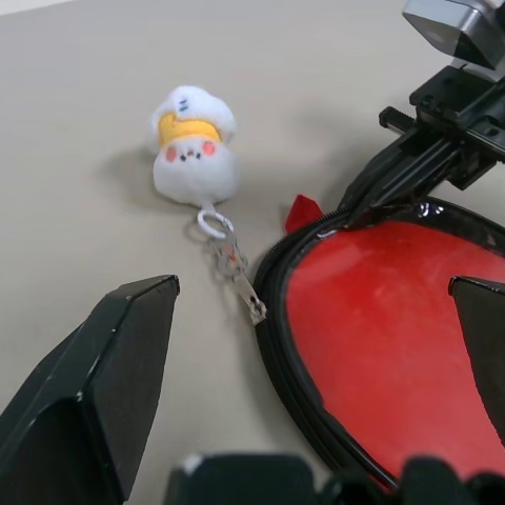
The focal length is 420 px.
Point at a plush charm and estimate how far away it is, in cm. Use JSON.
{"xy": [196, 173], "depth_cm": 23.4}
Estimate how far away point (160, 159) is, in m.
0.233
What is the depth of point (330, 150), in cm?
29.7
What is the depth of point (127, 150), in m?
0.261
